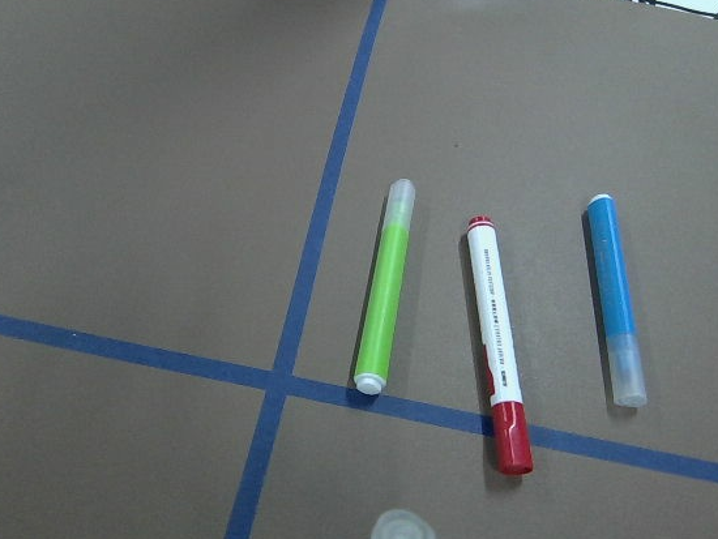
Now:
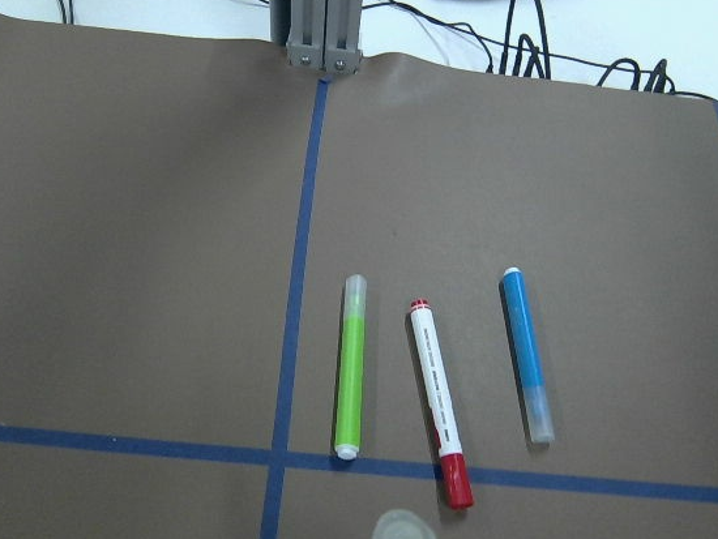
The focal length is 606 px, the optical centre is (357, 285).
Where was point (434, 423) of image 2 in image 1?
[487, 362]
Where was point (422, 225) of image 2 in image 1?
[490, 138]
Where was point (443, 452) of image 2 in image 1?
[497, 398]
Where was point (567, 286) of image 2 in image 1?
[668, 225]
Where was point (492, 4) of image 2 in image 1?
out of view
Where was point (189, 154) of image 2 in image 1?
[220, 36]
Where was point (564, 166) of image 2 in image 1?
[670, 94]
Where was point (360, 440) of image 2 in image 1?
[389, 373]
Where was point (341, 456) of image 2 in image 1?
[361, 388]
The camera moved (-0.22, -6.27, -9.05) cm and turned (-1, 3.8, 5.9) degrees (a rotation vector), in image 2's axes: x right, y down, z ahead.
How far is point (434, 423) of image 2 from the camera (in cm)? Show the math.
Same point in image 1: (487, 362)
Lens distortion: small
Without the rotation = (487, 362) rotated by (1, -3.8, -5.9) degrees = (452, 339)
Parallax in y = 339 - 423 = -84 px
Pixels from centre = 339 - 285 = 54 px
Depth = (focal length · move down - pixels from centre · move ahead) / parallax = (606 · (-6.27) - 54 · (-9.05)) / (-84) = (-3799.62 - (-488.7)) / (-84) = -3310.92 / (-84) = 39.4 cm
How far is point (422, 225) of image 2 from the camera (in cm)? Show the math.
Same point in image 1: (490, 138)
Lens distortion: small
Without the rotation = (490, 138) rotated by (1, -3.8, -5.9) degrees = (433, 118)
Parallax in y = 118 - 225 = -107 px
Pixels from centre = 118 - 285 = -167 px
Depth = (focal length · move down - pixels from centre · move ahead) / parallax = (606 · (-6.27) - (-167) · (-9.05)) / (-107) = (-3799.62 - 1511.35) / (-107) = -5310.97 / (-107) = 49.6 cm
